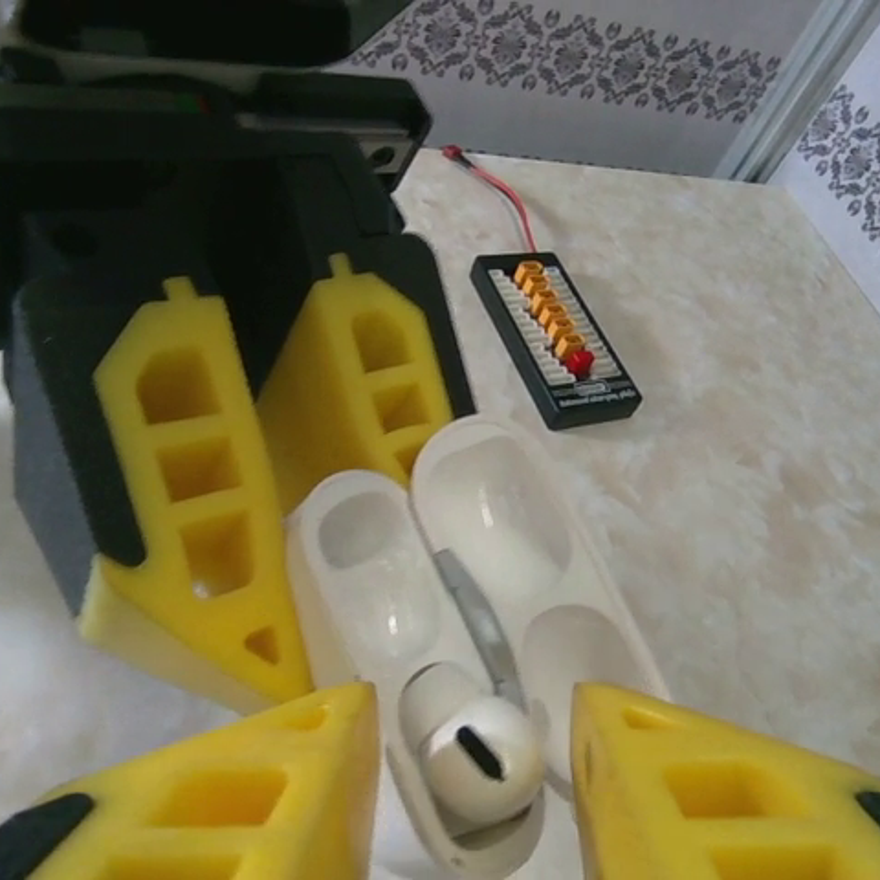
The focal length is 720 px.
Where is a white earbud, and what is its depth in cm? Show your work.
Location: (477, 747)
Opposite edges: (434, 666), (512, 816)
Size in the image = √((512 − 434)² + (816 − 666)²) = 169 px
True size ≈ 2.1 cm
Depth = focal length × true size ÷ size in the image = 720 × 2.1 ÷ 169 = 8.9 cm
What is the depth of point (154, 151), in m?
0.102
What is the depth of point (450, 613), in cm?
10.7
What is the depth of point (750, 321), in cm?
59.2
